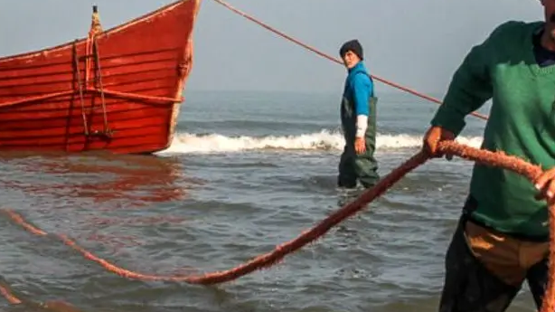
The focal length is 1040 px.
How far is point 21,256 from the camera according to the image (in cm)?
710

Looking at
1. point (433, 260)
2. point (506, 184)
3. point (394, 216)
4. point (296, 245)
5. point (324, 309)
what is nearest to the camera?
point (506, 184)

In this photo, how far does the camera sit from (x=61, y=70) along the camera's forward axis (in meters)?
14.8

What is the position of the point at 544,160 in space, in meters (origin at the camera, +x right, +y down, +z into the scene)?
(0.93, 0.02, 3.68)

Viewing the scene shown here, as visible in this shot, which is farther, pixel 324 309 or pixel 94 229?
pixel 94 229

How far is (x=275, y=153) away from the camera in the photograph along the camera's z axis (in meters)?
20.3

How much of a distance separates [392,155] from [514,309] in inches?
575

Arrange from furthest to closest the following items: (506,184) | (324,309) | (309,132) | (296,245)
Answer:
(309,132)
(324,309)
(296,245)
(506,184)

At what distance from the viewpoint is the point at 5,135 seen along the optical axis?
600 inches

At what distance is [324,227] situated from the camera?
4.72 metres

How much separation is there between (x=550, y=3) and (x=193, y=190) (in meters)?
8.40

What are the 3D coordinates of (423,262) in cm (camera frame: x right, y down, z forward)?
(104, 76, 749)

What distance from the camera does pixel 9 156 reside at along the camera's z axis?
48.6 feet

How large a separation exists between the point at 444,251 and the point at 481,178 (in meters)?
4.12

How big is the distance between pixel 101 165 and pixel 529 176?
35.5ft

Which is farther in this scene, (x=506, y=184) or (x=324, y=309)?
(x=324, y=309)

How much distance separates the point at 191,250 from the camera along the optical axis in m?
7.80

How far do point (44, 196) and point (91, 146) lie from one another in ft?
16.4

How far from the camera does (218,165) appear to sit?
1596cm

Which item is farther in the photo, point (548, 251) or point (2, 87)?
point (2, 87)

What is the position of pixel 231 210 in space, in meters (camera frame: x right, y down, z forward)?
(-0.45, 0.54, 10.20)

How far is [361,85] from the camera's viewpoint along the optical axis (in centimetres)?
1036

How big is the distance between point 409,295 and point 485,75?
2703 mm
